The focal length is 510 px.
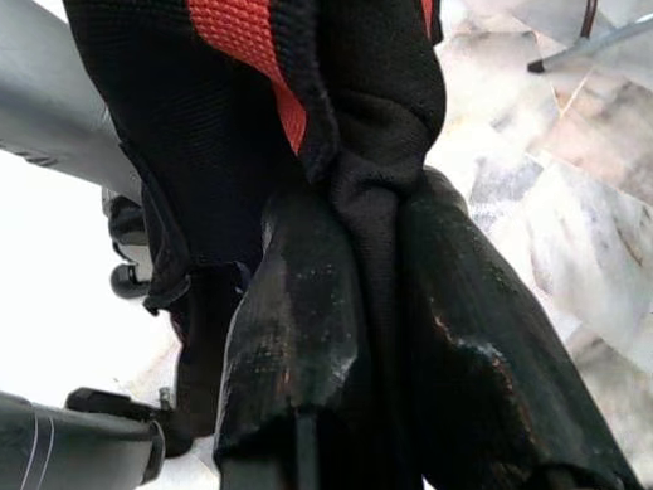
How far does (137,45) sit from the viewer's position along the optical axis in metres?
0.077

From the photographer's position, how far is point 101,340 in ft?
2.588

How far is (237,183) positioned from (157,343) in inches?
29.91

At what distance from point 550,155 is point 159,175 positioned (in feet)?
3.480

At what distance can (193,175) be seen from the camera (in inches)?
3.97

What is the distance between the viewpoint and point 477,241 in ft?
0.212

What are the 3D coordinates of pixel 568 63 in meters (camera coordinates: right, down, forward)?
(0.539, -0.405, 1.113)

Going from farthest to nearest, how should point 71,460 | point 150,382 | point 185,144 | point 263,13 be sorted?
point 150,382, point 71,460, point 185,144, point 263,13

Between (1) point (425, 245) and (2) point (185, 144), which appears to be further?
(2) point (185, 144)

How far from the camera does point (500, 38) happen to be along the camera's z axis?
1.107m

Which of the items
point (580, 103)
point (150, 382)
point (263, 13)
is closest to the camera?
point (263, 13)

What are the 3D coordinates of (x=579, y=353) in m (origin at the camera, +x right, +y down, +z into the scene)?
(0.447, 0.191, 0.903)

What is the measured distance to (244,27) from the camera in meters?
0.064

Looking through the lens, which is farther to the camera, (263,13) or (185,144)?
(185,144)

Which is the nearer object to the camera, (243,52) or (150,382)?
(243,52)

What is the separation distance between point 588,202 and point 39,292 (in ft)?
3.349

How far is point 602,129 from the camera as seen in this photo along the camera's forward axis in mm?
1072

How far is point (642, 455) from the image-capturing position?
864 mm

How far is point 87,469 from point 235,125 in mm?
328

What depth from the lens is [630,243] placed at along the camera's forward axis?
0.992m

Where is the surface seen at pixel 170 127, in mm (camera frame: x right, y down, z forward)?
(-30, -22, 94)

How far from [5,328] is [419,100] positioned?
2.905ft

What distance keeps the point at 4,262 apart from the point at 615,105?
1247 mm
